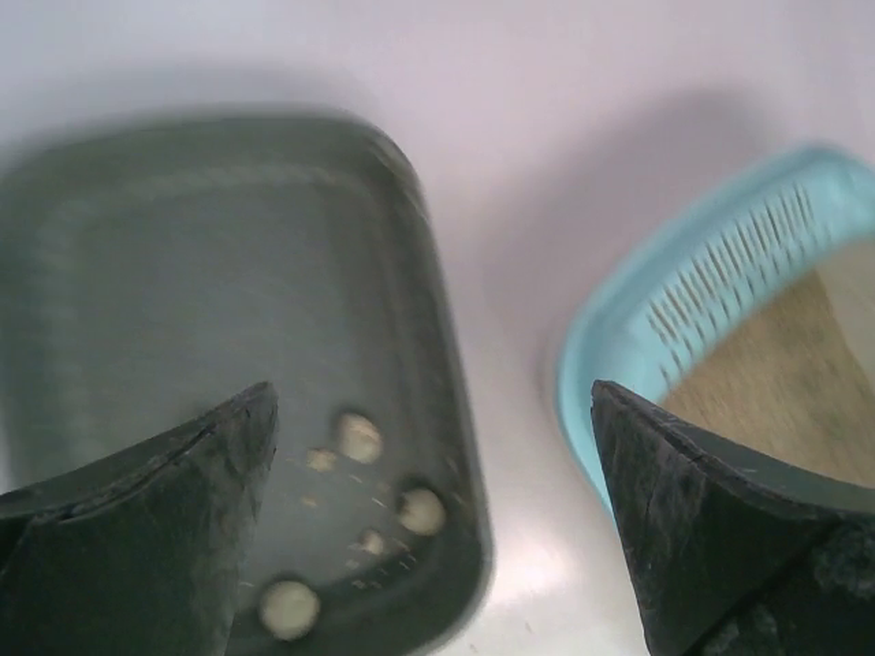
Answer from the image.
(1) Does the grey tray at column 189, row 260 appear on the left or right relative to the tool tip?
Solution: Left
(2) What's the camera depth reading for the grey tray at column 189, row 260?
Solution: 362 millimetres
